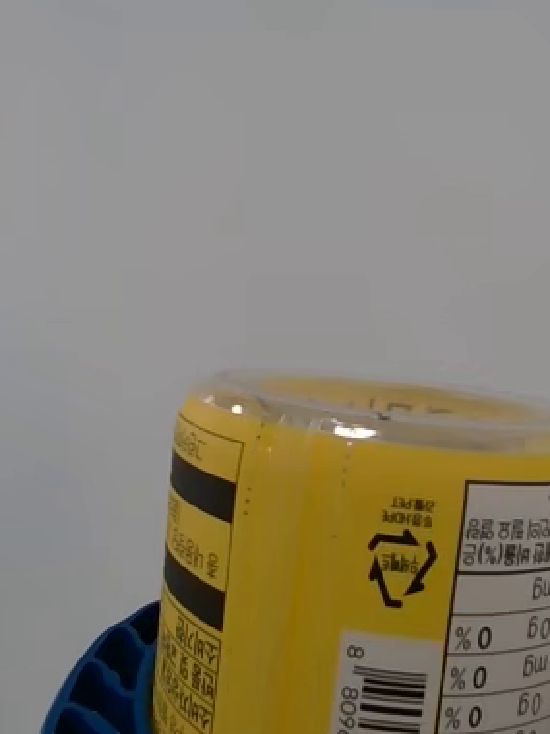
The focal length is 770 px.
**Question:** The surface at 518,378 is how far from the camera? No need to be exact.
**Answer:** The surface at 518,378 is at a depth of 30 cm.

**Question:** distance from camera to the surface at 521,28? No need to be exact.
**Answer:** The scene depth at the surface at 521,28 is 29 cm.

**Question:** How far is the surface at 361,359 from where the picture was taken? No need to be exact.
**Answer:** The surface at 361,359 has a depth from the camera of 34 cm.

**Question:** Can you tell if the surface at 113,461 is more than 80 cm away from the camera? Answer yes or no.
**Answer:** No.

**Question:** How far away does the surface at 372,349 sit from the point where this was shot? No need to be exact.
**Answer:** The depth of the surface at 372,349 is 34 cm.

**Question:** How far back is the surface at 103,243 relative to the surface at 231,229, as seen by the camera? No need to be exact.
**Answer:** Compared with the surface at 231,229, the surface at 103,243 is farther from the lens by 6 cm.

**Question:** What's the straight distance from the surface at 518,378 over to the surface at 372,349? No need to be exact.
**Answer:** The surface at 518,378 and the surface at 372,349 are 7 cm apart.

